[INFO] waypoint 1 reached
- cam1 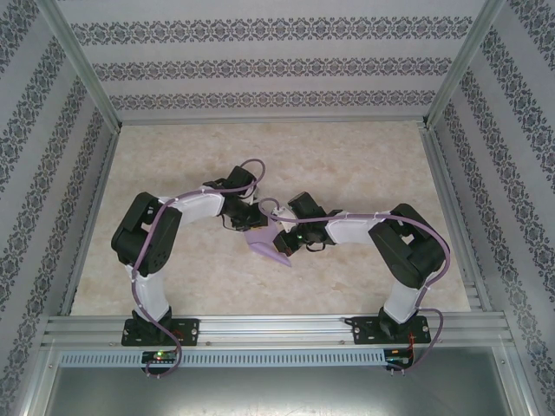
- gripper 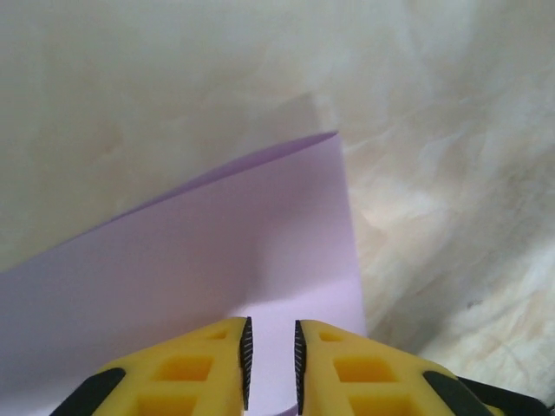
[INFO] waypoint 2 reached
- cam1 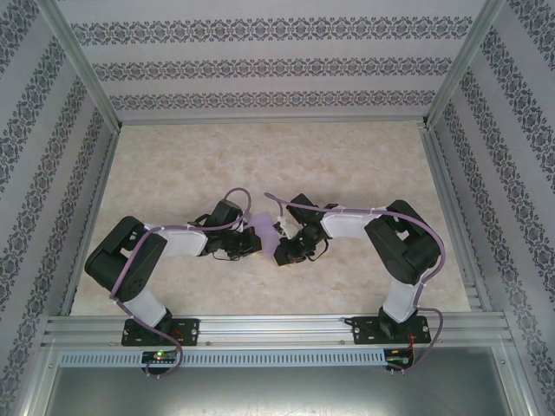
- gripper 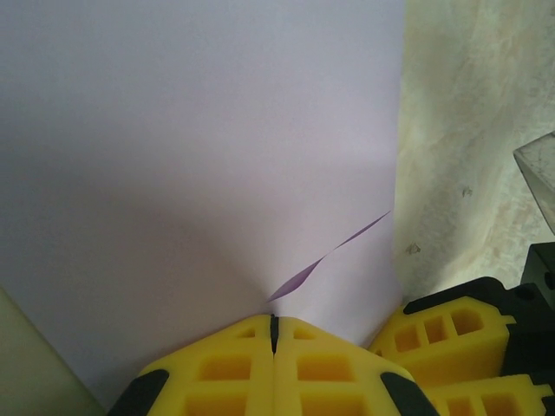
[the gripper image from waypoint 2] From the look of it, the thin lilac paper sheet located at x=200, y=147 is 7 cm from the camera.
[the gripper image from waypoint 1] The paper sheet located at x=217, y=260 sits 9 cm from the camera.
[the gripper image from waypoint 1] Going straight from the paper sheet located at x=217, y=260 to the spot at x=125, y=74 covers 5 cm.
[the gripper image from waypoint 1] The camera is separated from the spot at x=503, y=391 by 11 cm.
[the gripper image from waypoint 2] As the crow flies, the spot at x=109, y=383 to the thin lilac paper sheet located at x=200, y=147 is 5 cm.
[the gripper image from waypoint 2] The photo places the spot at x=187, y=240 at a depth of 7 cm.
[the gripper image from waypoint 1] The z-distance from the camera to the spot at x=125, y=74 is 7 cm.
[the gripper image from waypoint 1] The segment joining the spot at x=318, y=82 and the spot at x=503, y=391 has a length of 12 cm.
